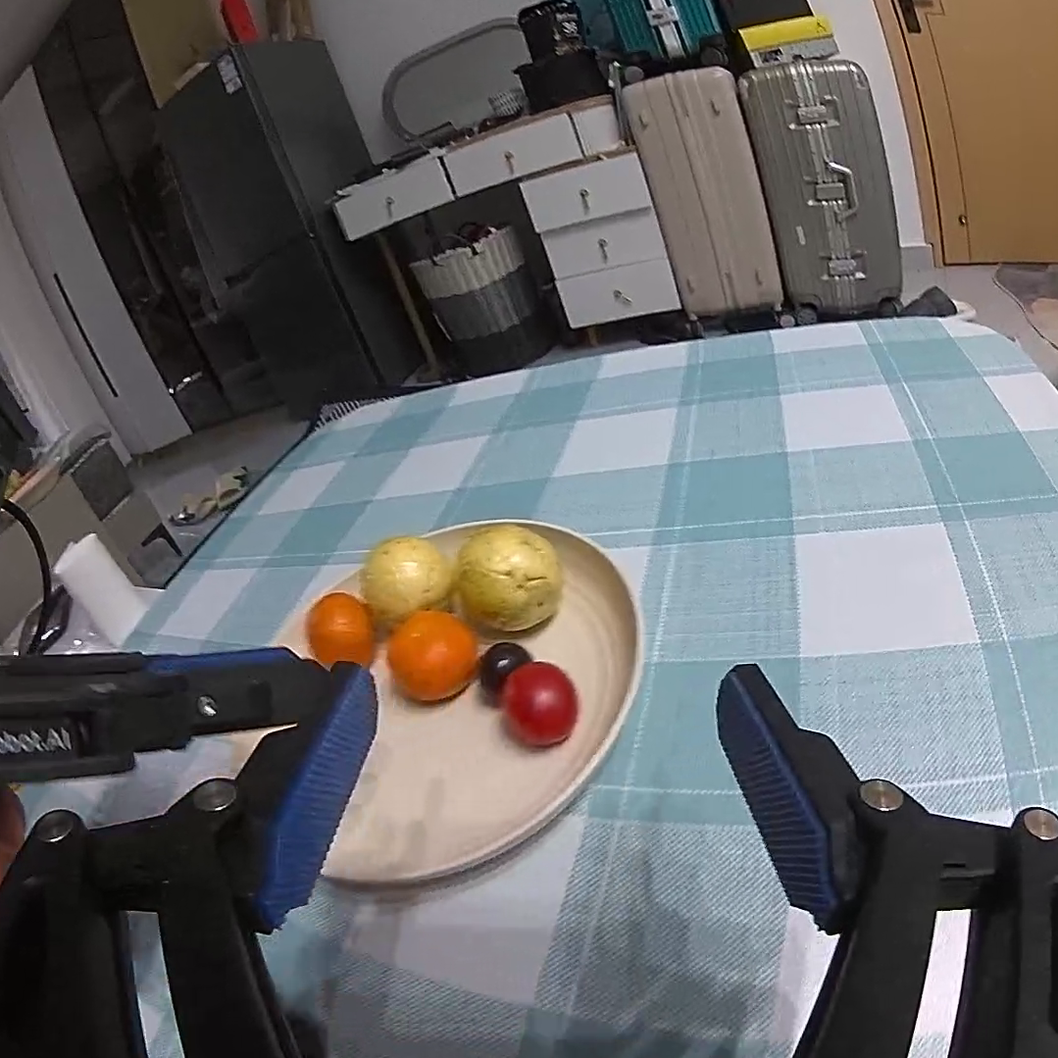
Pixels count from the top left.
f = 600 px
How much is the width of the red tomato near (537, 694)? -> ~1.1 inches
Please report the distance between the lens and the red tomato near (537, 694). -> ~8.4 inches
